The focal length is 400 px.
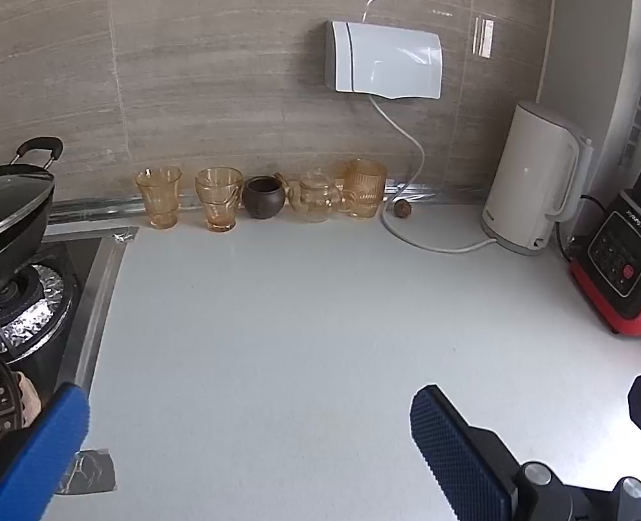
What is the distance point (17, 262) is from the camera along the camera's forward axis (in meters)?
0.35

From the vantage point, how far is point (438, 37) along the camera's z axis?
57.5 cm

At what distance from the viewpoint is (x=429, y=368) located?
456 mm

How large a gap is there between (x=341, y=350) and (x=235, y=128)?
0.40 m

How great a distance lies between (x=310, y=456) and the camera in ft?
1.16

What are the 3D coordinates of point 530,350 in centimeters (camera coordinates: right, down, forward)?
(29.9, 11.8, 49.5)

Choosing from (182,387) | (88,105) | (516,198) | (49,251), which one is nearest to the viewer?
(182,387)

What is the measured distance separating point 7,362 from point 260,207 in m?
0.45

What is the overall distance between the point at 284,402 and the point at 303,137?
44.7 centimetres

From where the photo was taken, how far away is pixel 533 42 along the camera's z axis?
0.63m

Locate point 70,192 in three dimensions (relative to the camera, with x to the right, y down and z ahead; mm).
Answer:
(-444, -131, 611)

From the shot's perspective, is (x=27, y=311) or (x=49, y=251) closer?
(x=27, y=311)

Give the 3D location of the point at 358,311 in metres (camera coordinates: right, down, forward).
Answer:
(0.051, 0.066, 0.524)

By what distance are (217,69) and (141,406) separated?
494 millimetres

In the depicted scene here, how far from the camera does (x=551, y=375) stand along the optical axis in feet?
1.51

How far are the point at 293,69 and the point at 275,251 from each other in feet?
0.97

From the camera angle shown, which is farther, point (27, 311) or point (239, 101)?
point (239, 101)

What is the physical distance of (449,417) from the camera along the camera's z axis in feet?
0.31

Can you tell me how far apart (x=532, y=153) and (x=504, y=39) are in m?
0.23

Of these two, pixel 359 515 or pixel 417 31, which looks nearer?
pixel 359 515

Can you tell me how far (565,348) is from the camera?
50.3 centimetres

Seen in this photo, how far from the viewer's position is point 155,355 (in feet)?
1.40

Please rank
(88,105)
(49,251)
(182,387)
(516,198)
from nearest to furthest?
(182,387) < (49,251) < (88,105) < (516,198)
